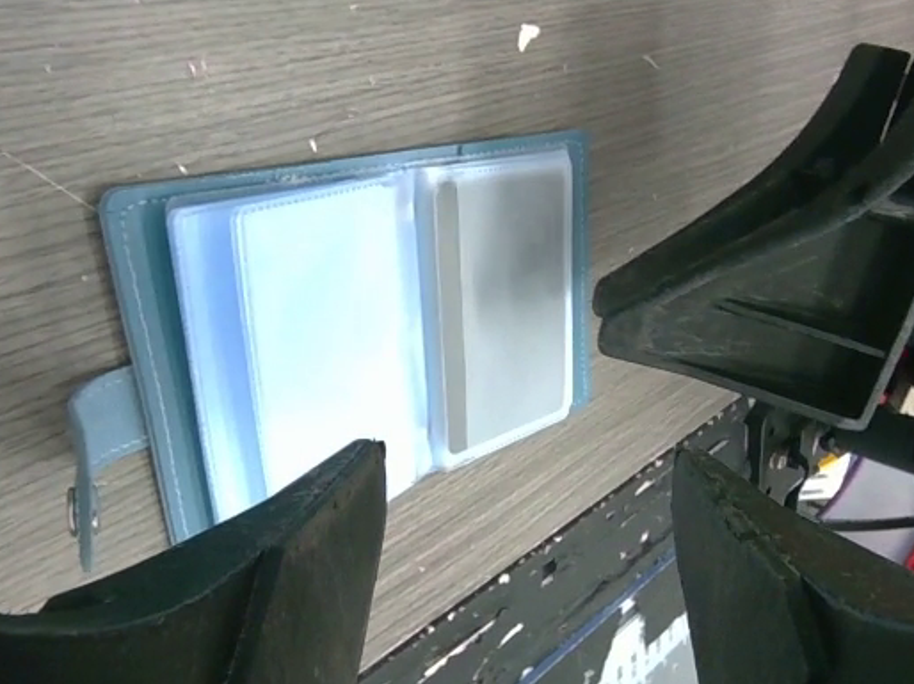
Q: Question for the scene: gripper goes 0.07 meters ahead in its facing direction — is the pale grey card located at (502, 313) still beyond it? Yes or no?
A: yes
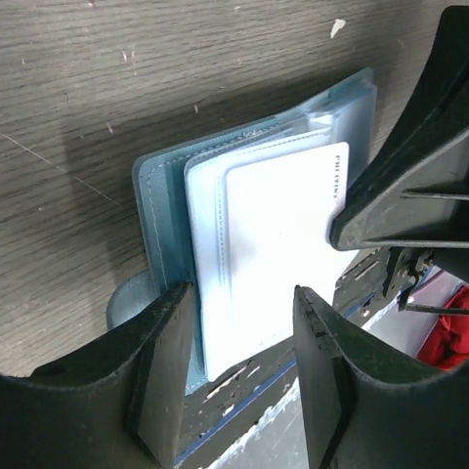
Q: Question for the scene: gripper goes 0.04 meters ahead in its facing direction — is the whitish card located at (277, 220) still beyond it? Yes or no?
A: no
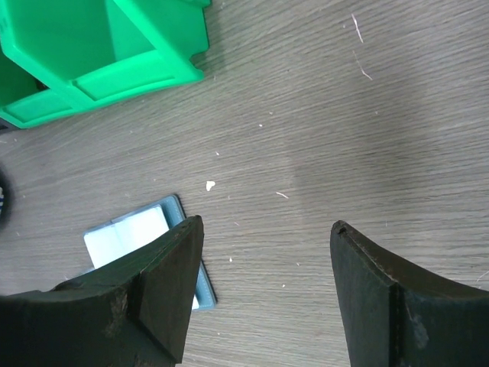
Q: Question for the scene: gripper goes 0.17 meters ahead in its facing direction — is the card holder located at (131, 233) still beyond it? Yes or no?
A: no
